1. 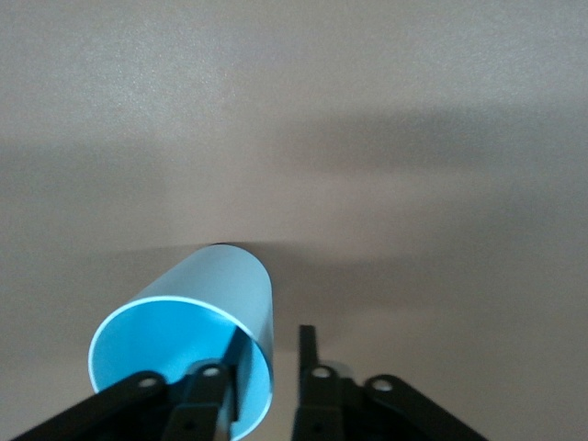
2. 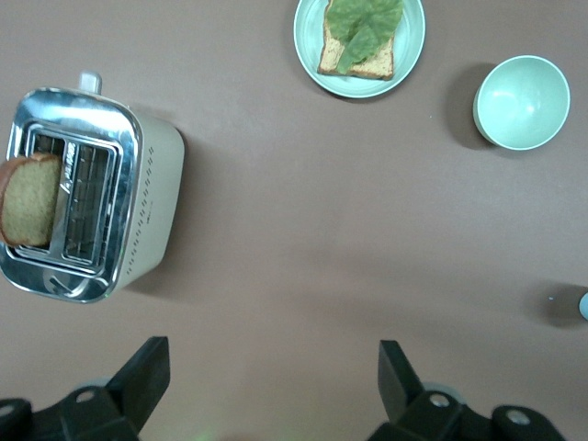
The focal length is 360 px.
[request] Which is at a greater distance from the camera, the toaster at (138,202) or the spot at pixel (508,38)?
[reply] The spot at pixel (508,38).
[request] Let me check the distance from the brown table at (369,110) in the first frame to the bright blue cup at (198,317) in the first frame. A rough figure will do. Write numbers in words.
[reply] One hundred fifty-nine millimetres.
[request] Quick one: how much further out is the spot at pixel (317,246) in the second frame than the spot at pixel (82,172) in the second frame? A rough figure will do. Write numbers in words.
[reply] One hundred seventy-five millimetres.
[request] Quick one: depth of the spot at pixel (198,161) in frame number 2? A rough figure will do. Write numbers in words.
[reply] Five hundred eighty-seven millimetres.
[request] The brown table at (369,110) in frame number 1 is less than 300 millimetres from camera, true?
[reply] Yes.
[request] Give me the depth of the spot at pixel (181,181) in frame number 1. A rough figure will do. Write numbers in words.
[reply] Two hundred three millimetres.
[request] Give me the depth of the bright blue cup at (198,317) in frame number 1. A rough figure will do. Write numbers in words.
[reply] Two hundred twenty-two millimetres.
